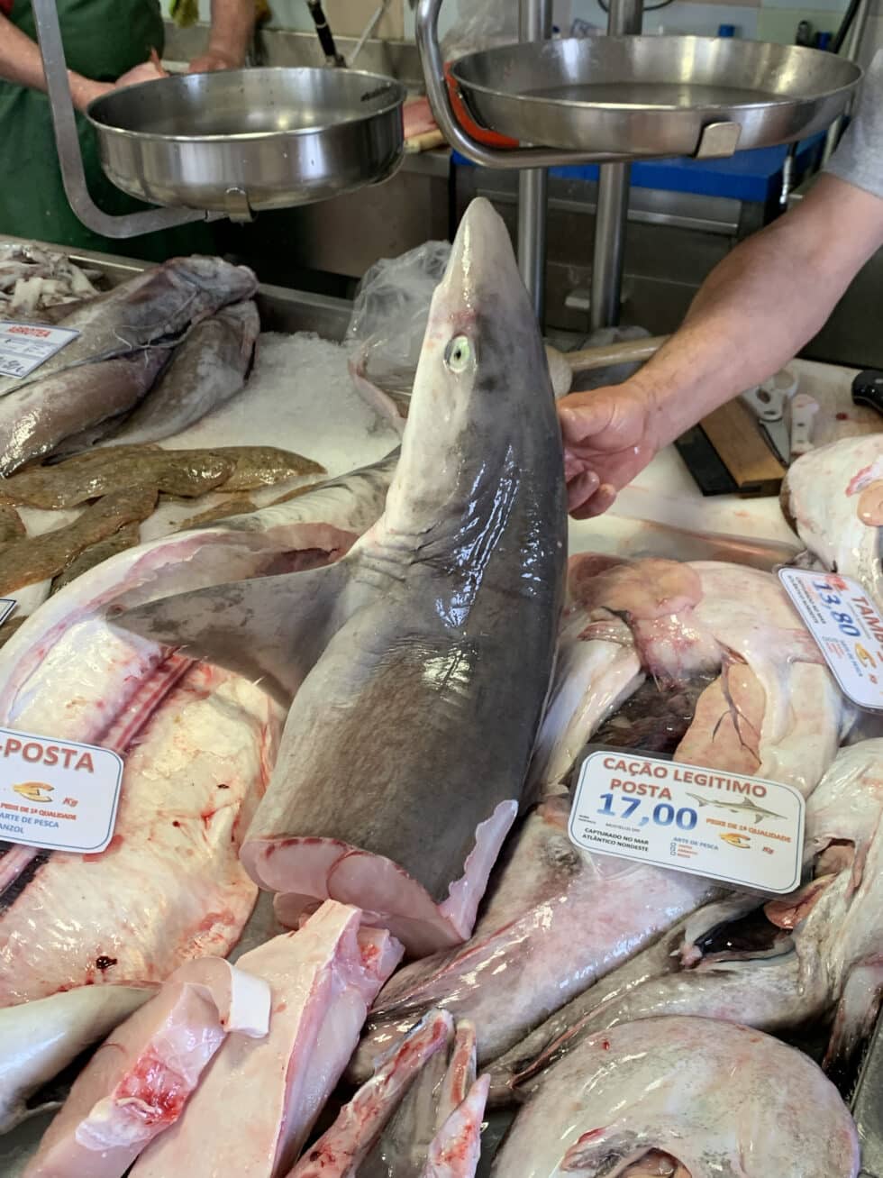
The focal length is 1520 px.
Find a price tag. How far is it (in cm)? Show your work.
Pixel: (690, 820)
Edge pixels: (577, 794), (801, 846)
Span in the image = √((801 - 577)² + (846 - 794)²) = 230 px
Actual span ≈ 13.8 cm
Distance from the camera = focal length × actual span / span in the image = 1520 × 13.8 / 230 = 91.2 cm
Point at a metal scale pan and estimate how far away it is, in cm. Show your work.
Pixel: (653, 93)
Edge pixels: (459, 89), (851, 89)
Span in the image = 851 - 459 = 392 px
Actual span ≈ 28.3 cm
Distance from the camera = focal length × actual span / span in the image = 1520 × 28.3 / 392 = 109.7 cm
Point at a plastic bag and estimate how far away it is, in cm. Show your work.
Pixel: (394, 324)
Edge pixels: (375, 406), (417, 246)
Span in the image = √((417 - 375)² + (406 - 246)²) = 165 px
Actual span ≈ 16.8 cm
Distance from the camera = focal length × actual span / span in the image = 1520 × 16.8 / 165 = 154.8 cm
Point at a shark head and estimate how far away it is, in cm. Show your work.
Pixel: (476, 388)
Edge pixels: (459, 515), (490, 204)
Span in the image = √((490 - 459)² + (515 - 204)²) = 313 px
Actual span ≈ 20.8 cm
Distance from the camera = focal length × actual span / span in the image = 1520 × 20.8 / 313 = 101.0 cm
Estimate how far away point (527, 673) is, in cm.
97.0
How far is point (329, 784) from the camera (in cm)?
90.6
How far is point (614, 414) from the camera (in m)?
1.140
